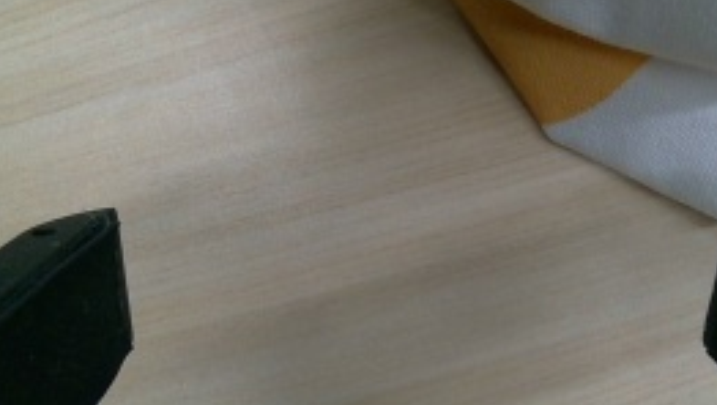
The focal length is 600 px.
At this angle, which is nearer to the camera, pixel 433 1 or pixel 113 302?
pixel 113 302

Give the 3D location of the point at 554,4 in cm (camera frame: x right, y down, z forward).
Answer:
(3.5, -3.5, 10.6)

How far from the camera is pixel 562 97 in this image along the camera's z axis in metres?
0.125

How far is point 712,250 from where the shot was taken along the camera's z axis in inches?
5.05

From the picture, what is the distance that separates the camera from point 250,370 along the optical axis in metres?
0.129

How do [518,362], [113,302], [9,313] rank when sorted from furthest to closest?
[518,362] > [113,302] > [9,313]

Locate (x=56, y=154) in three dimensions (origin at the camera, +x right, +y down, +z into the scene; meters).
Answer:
(-0.069, -0.011, 0.139)

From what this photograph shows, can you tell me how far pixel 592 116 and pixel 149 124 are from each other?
3.88 inches

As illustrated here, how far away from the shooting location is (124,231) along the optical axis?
13.5 cm

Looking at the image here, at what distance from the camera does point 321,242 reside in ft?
0.436

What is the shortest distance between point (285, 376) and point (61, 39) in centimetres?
9.5

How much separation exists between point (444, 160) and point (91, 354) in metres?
0.083

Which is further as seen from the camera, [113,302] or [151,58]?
[151,58]

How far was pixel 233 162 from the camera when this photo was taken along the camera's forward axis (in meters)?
0.137

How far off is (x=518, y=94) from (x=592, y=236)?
0.036 meters

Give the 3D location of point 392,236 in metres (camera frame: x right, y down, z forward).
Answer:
(0.008, 0.008, 0.132)

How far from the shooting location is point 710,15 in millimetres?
93

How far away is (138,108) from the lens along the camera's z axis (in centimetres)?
14.0

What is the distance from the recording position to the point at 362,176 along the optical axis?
0.135 m

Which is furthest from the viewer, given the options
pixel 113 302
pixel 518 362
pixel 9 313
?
pixel 518 362

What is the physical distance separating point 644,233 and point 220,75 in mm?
103

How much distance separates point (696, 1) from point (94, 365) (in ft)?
0.344
